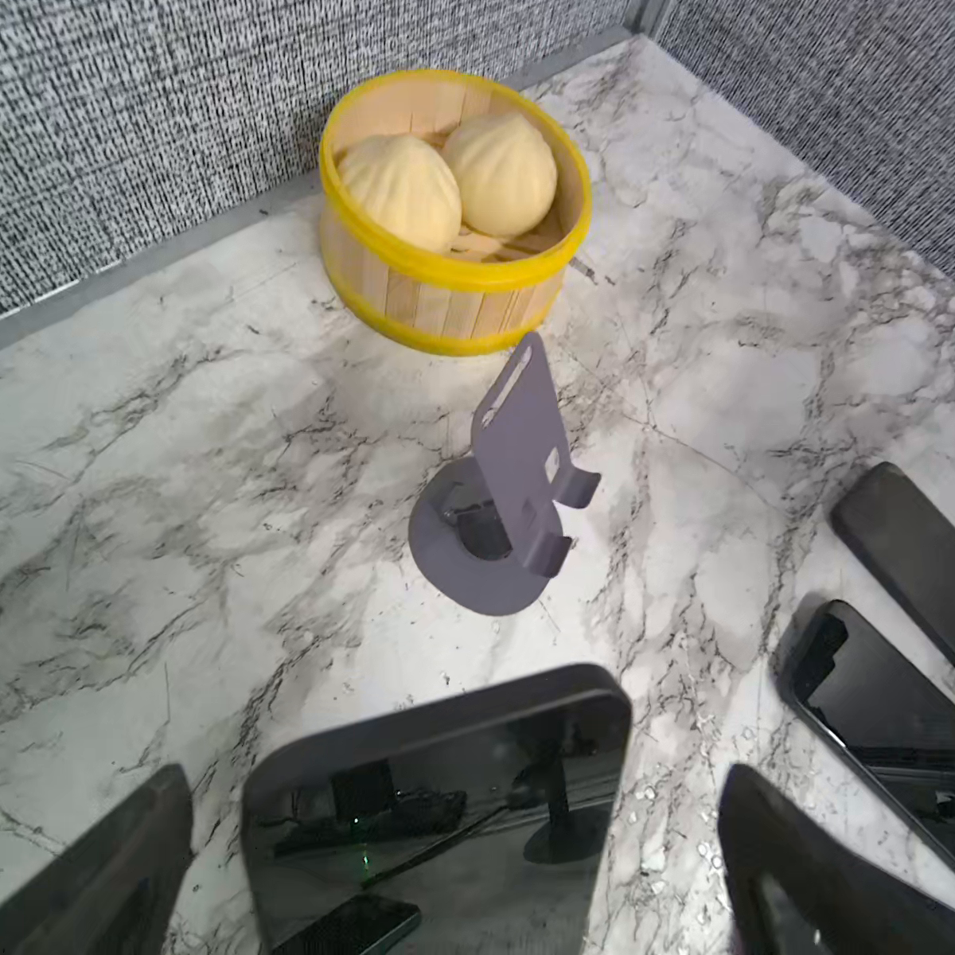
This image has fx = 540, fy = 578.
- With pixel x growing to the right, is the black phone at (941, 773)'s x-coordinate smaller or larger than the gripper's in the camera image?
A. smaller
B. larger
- B
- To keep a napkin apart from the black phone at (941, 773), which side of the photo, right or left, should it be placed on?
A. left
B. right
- A
